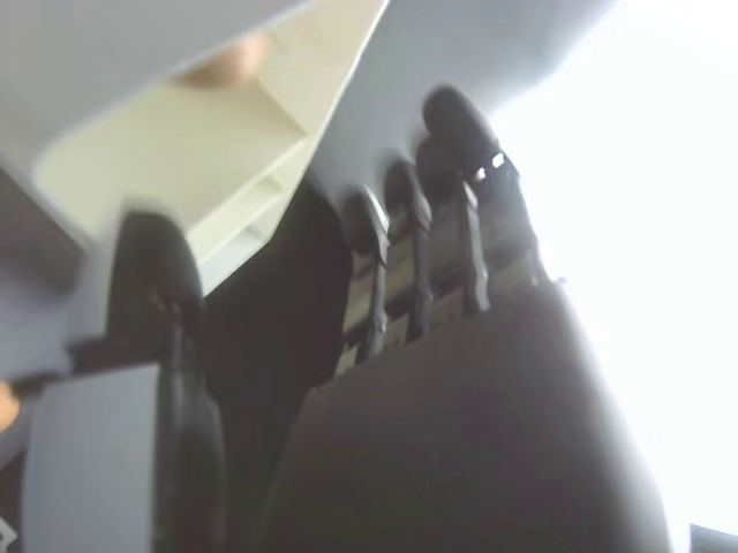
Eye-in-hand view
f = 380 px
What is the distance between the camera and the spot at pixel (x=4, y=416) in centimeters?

About 25.6 cm.

